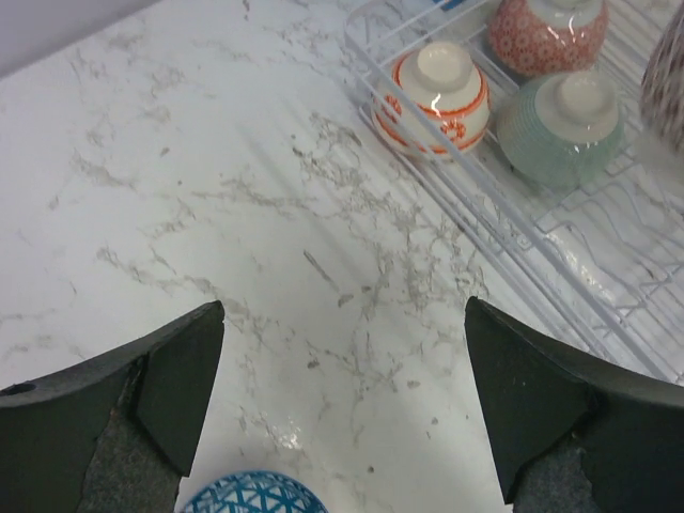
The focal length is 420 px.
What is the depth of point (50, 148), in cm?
40.4
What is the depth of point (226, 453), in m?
0.33
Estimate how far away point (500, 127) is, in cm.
38.6
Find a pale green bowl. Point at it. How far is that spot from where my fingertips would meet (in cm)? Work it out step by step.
Where the fingertips would meet: at (343, 310), depth ≈ 14.9 cm
Pale green bowl: at (561, 165), depth ≈ 35.9 cm
Forward = object depth − fingertip depth = 35.9 − 14.9 = 21.0 cm
Right of the fingertips ≈ 18.6 cm
Down from the fingertips ≈ -9.8 cm
Total distance = √(forward² + right² + down²) = √(21.0² + 18.6² + (-9.8)²) = 29.7 cm
